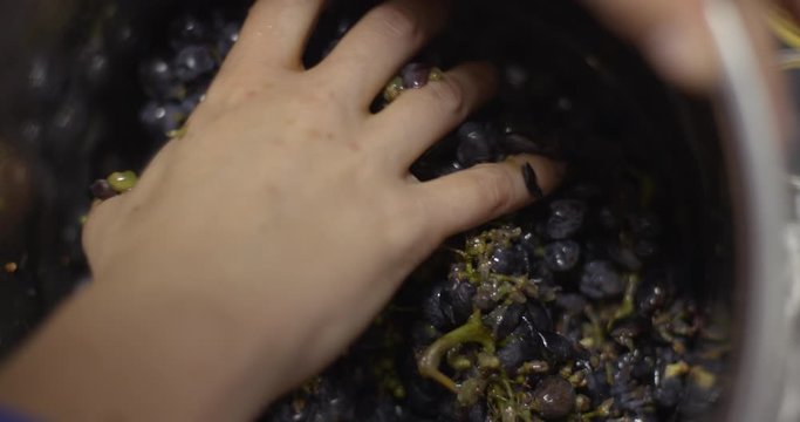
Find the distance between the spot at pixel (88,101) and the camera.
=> Around 0.648 m.
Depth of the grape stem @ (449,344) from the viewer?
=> Around 0.570 m.
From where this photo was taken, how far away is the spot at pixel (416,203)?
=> Around 0.573 m.
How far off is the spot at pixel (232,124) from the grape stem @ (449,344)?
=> Around 0.118 m.
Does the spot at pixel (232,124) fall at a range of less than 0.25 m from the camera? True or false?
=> False.
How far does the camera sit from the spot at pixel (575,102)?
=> Around 0.624 m.
